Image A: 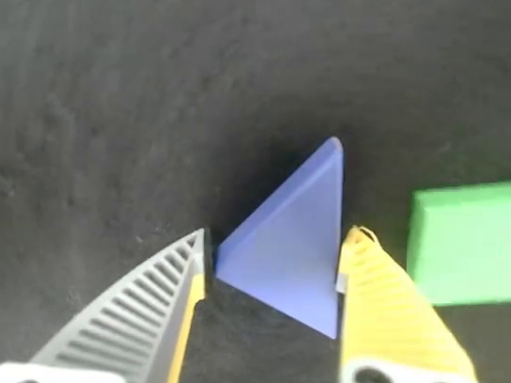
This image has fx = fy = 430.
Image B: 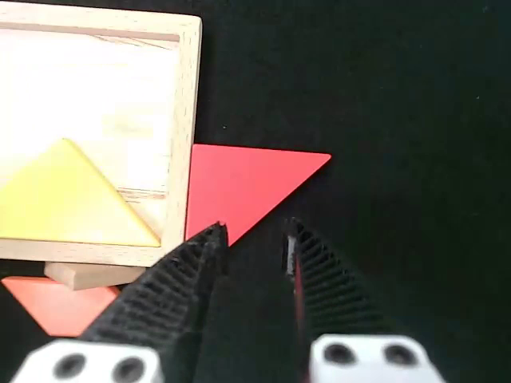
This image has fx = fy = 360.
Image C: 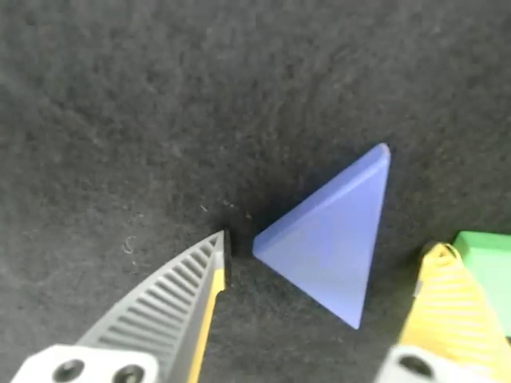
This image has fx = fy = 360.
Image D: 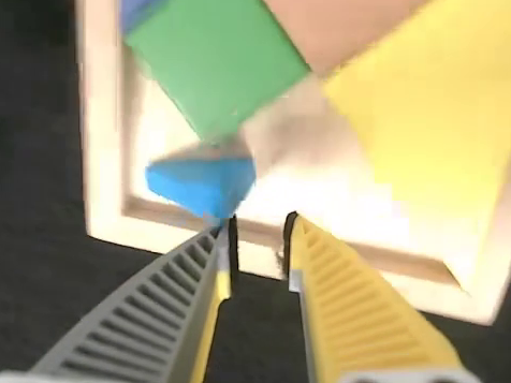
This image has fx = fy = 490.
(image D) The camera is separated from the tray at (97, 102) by 5.6 inches.
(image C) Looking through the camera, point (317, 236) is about 4.2 inches away.
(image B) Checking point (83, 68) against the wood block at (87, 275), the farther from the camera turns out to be point (83, 68).
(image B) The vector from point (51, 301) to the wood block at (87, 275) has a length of 1.1 inches.
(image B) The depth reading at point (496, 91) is 7.7 inches.
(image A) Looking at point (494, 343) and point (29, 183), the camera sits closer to point (29, 183).
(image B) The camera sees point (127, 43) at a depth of 7.2 inches.
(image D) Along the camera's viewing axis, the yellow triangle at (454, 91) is 4.9 inches out.
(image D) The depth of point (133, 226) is 6.1 inches.
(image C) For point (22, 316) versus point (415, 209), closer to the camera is point (415, 209).
